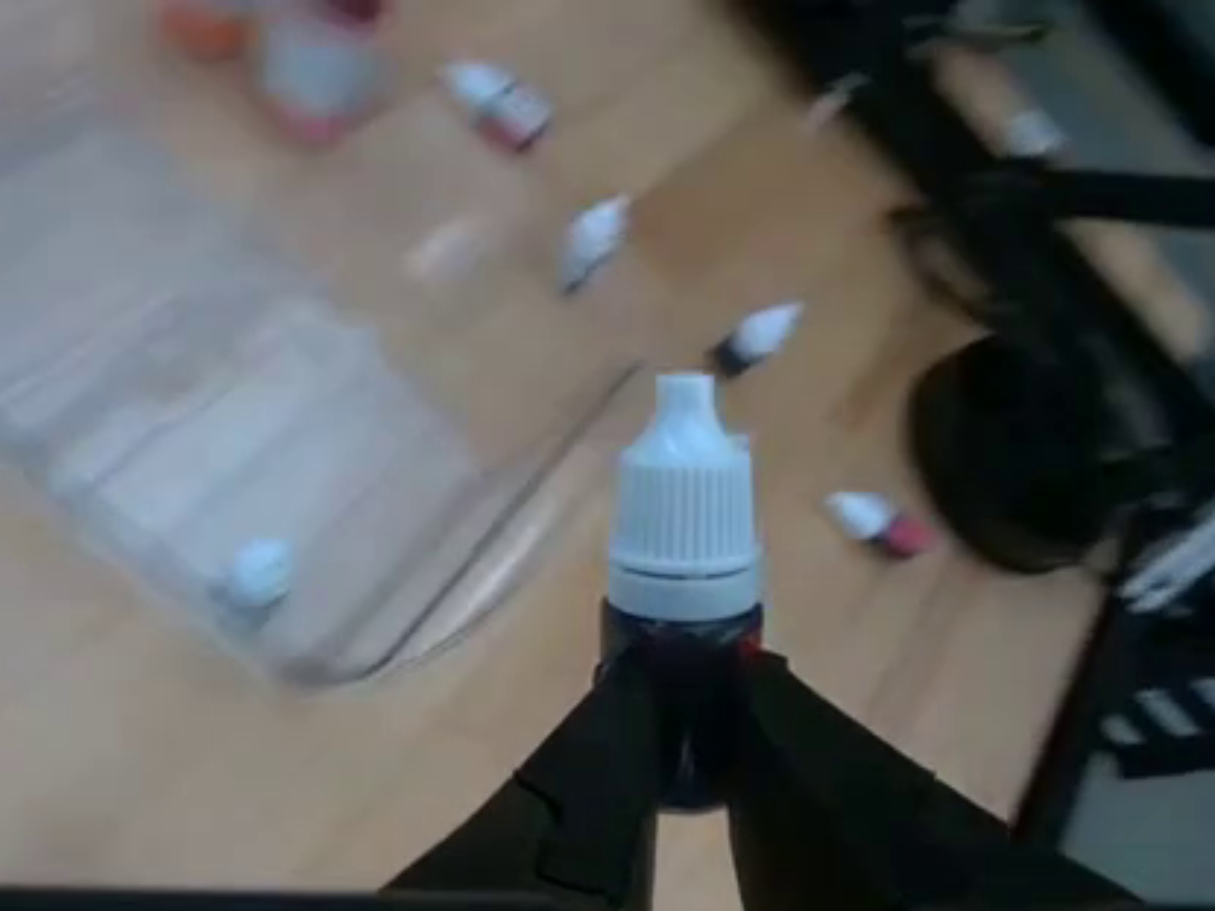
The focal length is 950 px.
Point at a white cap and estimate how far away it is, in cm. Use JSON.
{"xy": [683, 546], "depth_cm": 10.3}
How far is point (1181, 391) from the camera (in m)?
0.603
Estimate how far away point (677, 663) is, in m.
0.100
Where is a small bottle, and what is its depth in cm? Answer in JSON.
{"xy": [507, 106], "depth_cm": 42.1}
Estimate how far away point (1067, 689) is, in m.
0.493
